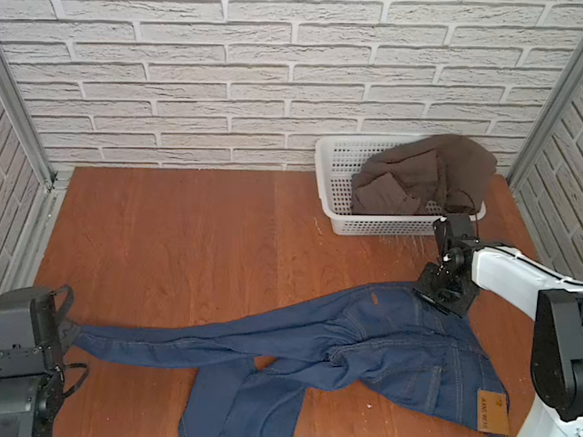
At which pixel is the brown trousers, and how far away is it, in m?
(435, 174), 1.132 m
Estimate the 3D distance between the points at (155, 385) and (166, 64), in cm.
65.8
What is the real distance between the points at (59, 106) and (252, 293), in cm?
61.2
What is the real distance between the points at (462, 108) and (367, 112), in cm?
21.9
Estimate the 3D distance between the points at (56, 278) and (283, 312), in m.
0.493
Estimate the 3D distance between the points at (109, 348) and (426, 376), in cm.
54.2
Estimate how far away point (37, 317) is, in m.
0.535
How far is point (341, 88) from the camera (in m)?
1.089
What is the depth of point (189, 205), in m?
1.203
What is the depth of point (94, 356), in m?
0.761
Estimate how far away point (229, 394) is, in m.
0.881
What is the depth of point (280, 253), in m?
1.100
